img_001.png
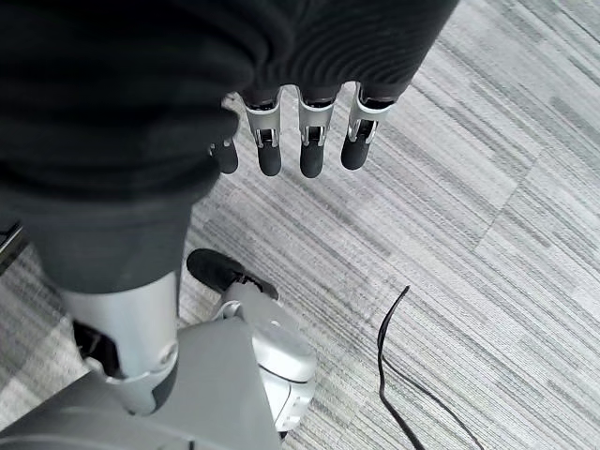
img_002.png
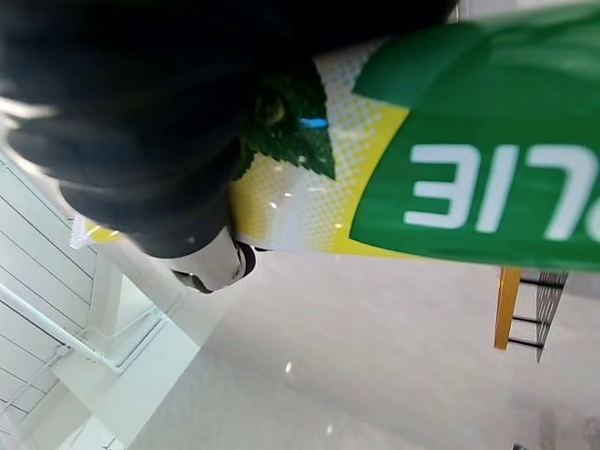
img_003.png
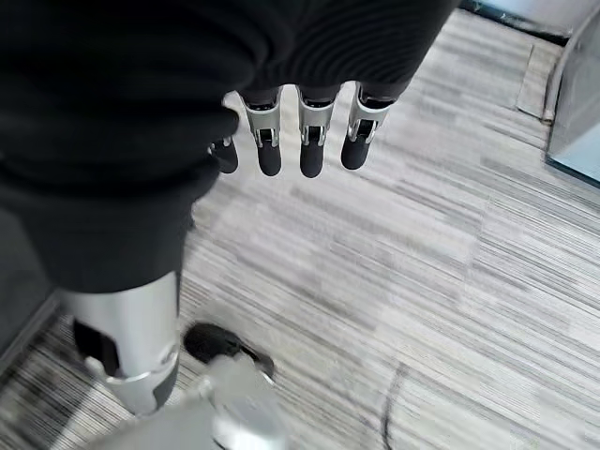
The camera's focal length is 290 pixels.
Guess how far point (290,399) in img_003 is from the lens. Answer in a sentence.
Along the camera's viewing axis, point (290,399) in img_003 is 54.9cm out.
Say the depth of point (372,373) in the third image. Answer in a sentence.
Along the camera's viewing axis, point (372,373) in the third image is 56.2cm out.
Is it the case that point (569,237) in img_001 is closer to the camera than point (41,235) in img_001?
No.
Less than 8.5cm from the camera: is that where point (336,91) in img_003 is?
No.
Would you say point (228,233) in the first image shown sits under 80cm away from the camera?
Yes.
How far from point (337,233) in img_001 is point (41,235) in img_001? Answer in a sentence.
The Euclidean distance from point (41,235) in img_001 to point (337,233) in img_001 measures 55.7cm.
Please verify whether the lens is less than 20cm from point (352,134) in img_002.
Yes.
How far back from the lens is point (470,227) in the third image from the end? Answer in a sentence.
Measured from the camera, point (470,227) in the third image from the end is 60.7cm away.
